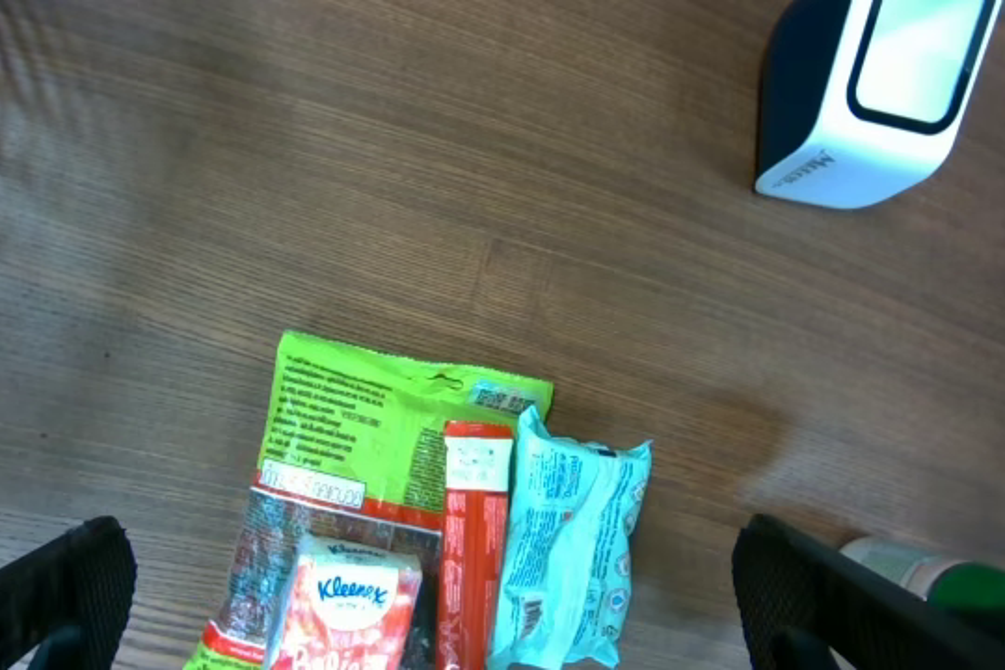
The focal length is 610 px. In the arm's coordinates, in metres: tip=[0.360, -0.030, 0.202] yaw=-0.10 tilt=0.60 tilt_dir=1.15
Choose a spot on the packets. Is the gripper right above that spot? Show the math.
Packets: pixel (397, 503)
Spot straight below the gripper: (345, 452)
Gap right in the picture ≈ 0.024 m
Gap up in the picture ≈ -0.024 m
Picture right, in the arm's axes = (cos(yaw), sin(yaw)) = (cos(-0.10), sin(-0.10)) = (0.995, -0.100)
Picture up, in the arm's axes = (-sin(yaw), cos(yaw)) = (0.100, 0.995)
Move = gap right · picture right + gap up · picture up = 0.024 · (0.995, -0.100) + (-0.024) · (0.100, 0.995) = (0.021, -0.026) m
New position = tip + move = (0.360, -0.030) + (0.021, -0.026) = (0.381, -0.056) m
Distance to move = √(0.021² + (-0.026)²) = 0.033 m
Lined up (within 0.02 m)? 0.033 ≥ 0.02, so no
